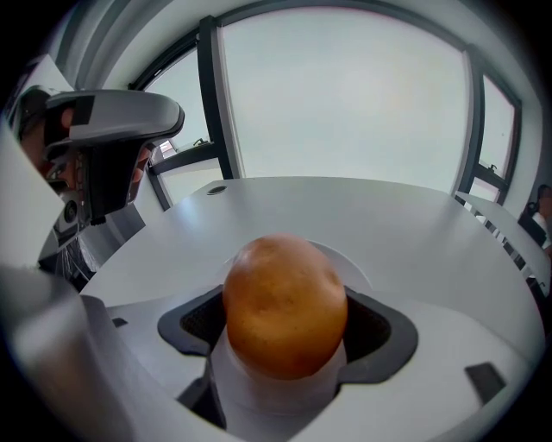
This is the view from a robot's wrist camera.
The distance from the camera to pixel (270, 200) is 11.4 inches.
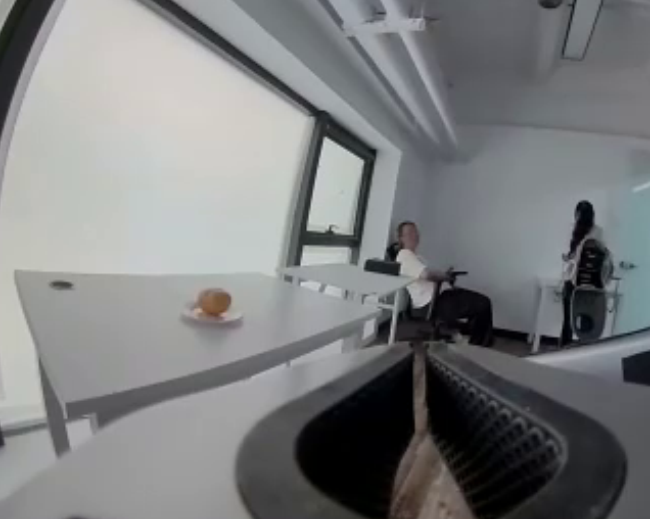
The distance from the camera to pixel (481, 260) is 118.2 inches.
